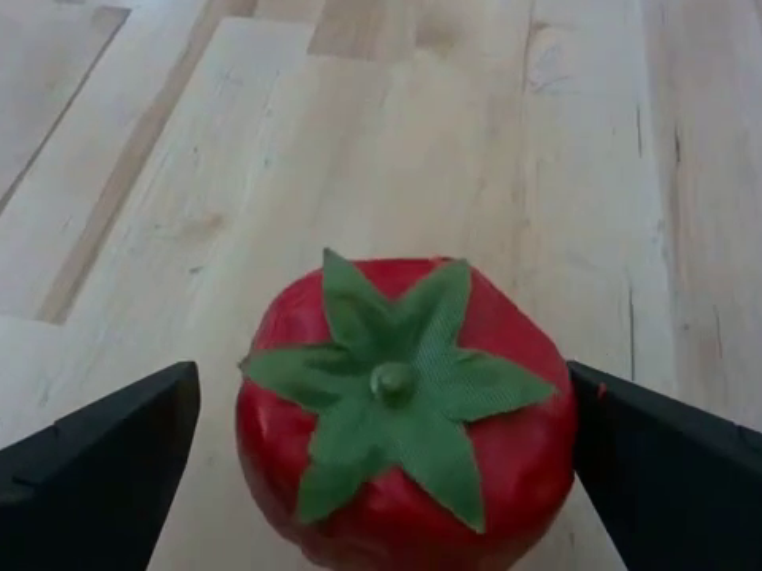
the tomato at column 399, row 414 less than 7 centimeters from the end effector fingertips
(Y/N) Y
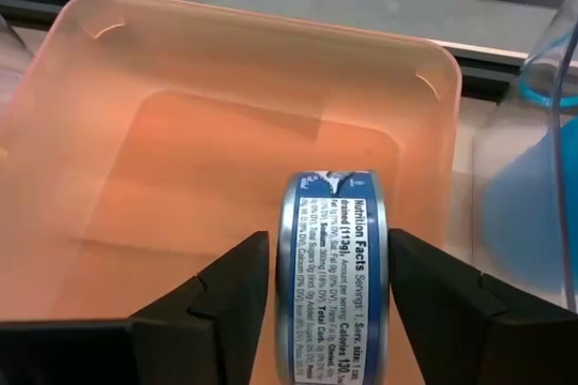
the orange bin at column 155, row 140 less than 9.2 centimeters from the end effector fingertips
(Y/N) N
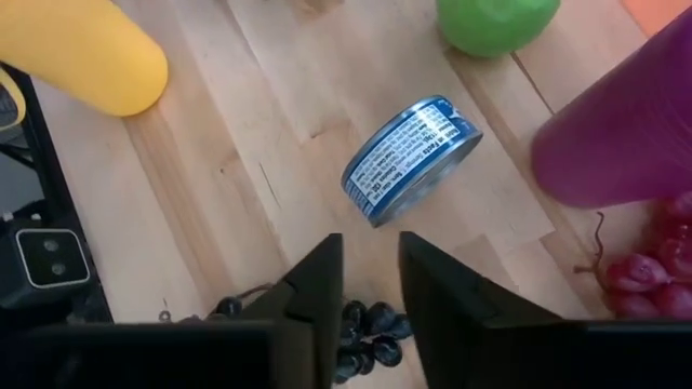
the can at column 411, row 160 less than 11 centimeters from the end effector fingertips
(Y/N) Y
